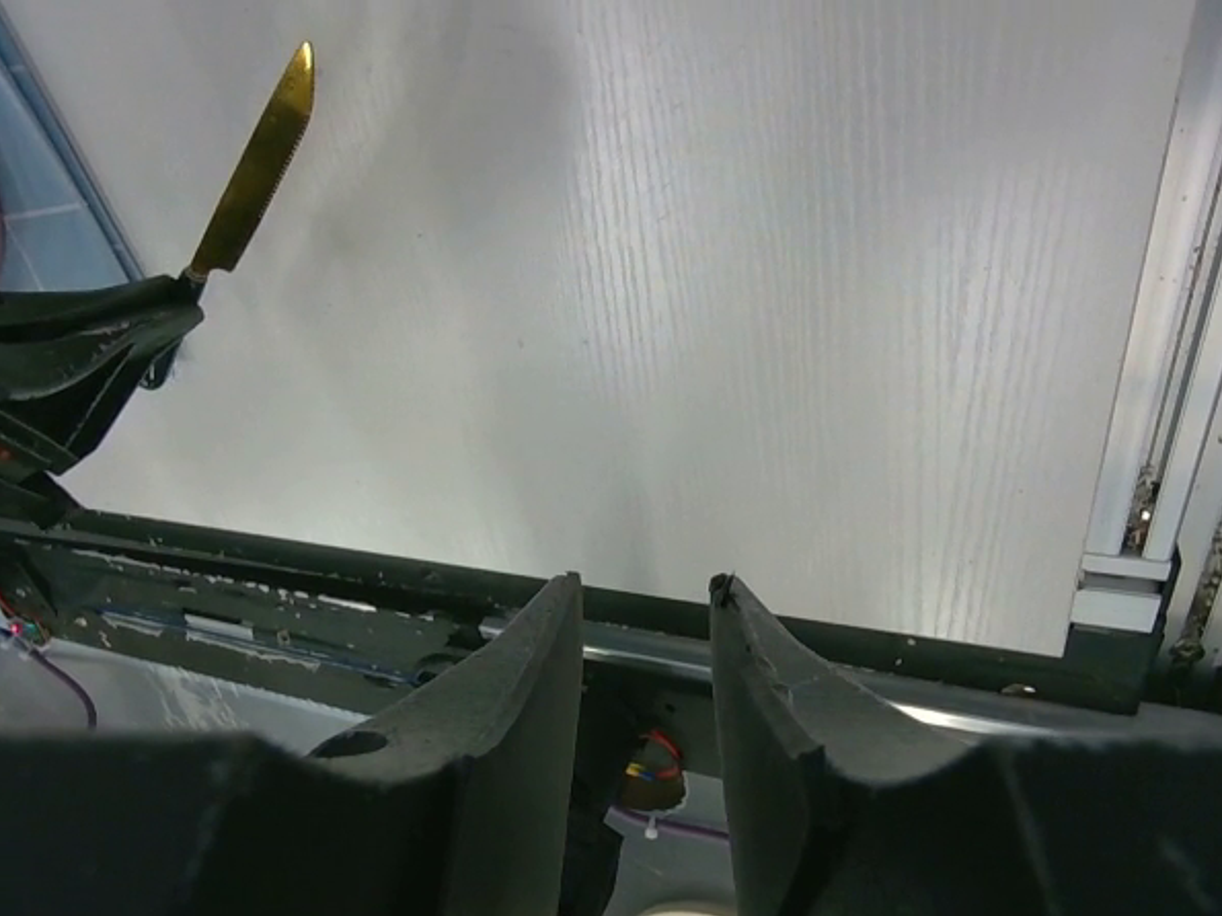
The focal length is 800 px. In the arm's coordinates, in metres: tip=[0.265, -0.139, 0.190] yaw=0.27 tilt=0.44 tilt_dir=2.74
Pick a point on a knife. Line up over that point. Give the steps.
Knife: pixel (282, 124)
Going straight down, the gripper lands at: (820, 269)
Gap right in the image ≈ -0.187 m
Gap up in the image ≈ 0.044 m
Image right, in the arm's axes = (cos(yaw), sin(yaw)) = (cos(0.27), sin(0.27)) = (0.964, 0.267)
Image up, in the arm's axes = (-sin(yaw), cos(yaw)) = (-0.267, 0.964)
Move = gap right × image right + gap up × image up = -0.187 × (0.964, 0.267) + 0.044 × (-0.267, 0.964) = (-0.192, -0.008) m
Goal = tip + move = (0.265, -0.139) + (-0.192, -0.008) = (0.073, -0.147) m
Distance to move = √((-0.192)² + (-0.008)²) = 0.192 m
Lined up before the move (within 0.02 m)? 0.192 ≥ 0.02, so no
